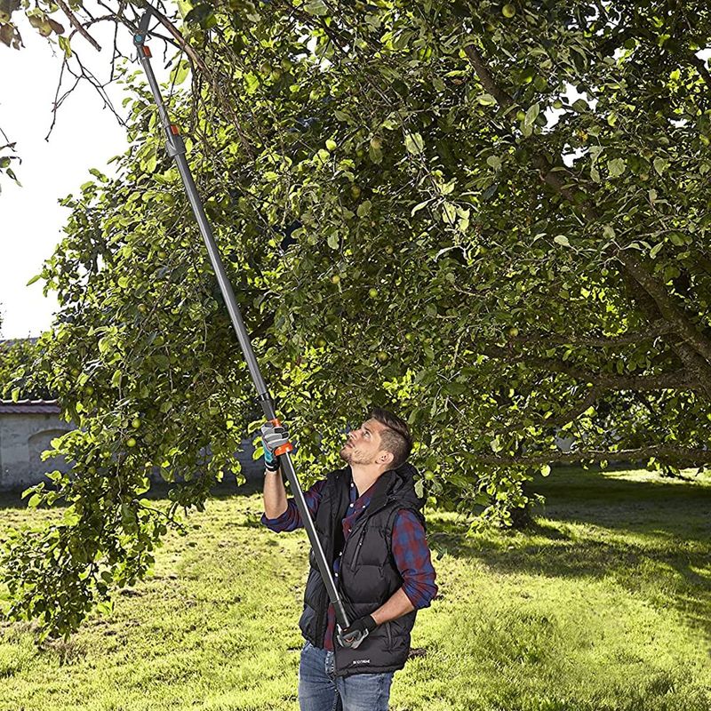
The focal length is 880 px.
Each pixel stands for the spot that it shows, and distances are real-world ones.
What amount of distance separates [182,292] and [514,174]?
67.4 inches

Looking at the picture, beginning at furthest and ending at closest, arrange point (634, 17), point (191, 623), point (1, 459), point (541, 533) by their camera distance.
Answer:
point (1, 459)
point (541, 533)
point (191, 623)
point (634, 17)

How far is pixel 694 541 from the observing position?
49.4 ft

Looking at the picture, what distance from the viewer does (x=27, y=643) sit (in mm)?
9109

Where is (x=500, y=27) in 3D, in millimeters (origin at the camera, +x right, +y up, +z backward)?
(458, 1035, -2770)

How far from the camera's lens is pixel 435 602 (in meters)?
11.0

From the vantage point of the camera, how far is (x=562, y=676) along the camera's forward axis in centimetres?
802

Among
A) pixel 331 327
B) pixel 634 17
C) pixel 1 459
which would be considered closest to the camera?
pixel 331 327

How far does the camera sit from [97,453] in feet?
13.6

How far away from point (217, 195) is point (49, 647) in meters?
6.80

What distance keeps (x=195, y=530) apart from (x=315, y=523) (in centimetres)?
1251

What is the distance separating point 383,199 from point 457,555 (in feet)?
35.0

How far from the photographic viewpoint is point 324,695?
3.39 meters

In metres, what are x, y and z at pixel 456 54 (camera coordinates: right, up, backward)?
(0.43, 1.29, -3.78)

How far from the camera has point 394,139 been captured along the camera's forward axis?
13.3 ft

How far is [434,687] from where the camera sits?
25.5ft

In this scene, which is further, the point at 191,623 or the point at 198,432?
the point at 191,623

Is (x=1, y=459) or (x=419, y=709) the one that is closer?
(x=419, y=709)

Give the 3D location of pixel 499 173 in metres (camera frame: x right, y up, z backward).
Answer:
(0.59, 0.74, -3.60)

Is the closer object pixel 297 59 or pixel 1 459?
pixel 297 59

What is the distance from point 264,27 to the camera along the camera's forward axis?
10.1ft

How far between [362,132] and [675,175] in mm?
1257

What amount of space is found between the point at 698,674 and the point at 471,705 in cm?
233
